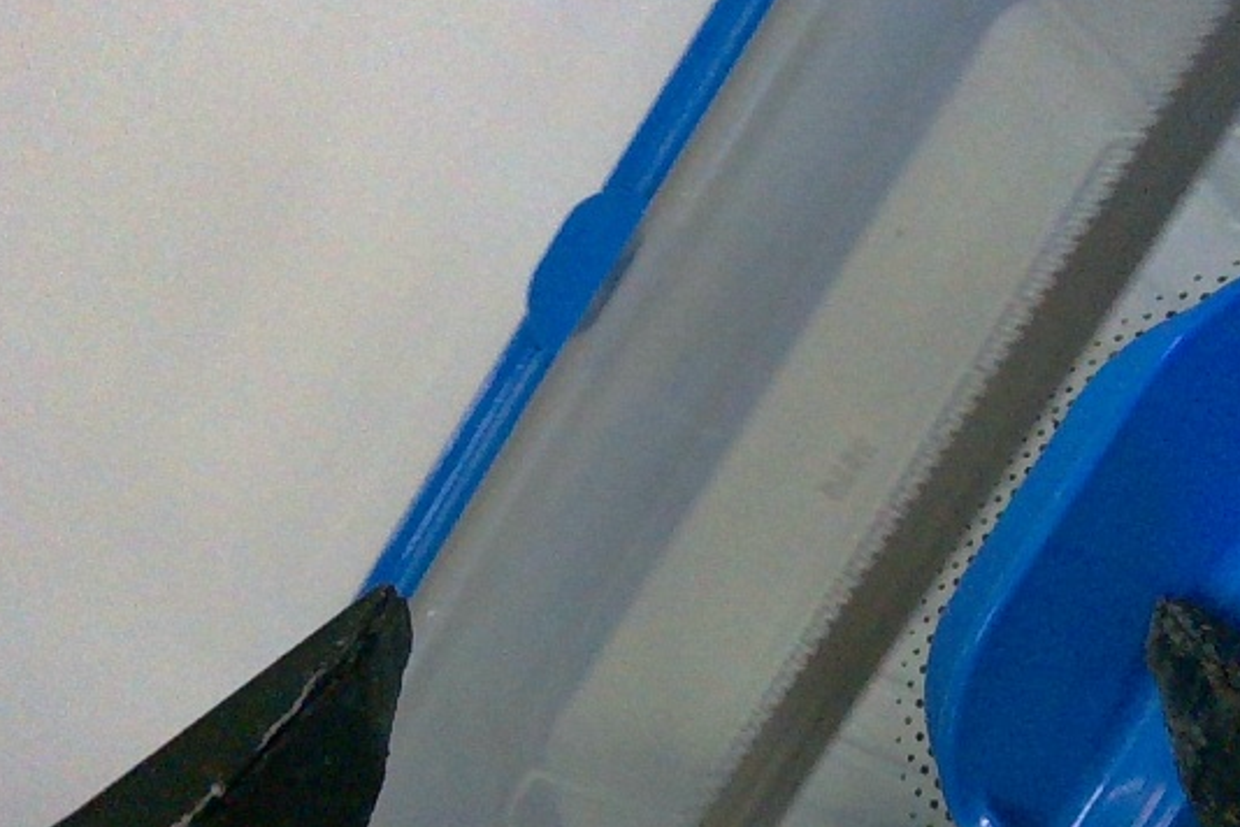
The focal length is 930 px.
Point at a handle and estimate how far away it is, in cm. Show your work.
Pixel: (693, 80)
Edge pixels: (577, 207), (631, 238)
Span in the image = √((631 − 577)² + (238 − 207)²) = 62 px
Physical span ≈ 2.7 cm
Distance = focal length × physical span / span in the image = 930 × 2.7 / 62 = 40.5 cm
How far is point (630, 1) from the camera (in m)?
0.43
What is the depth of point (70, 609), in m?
0.43
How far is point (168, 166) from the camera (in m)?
0.40
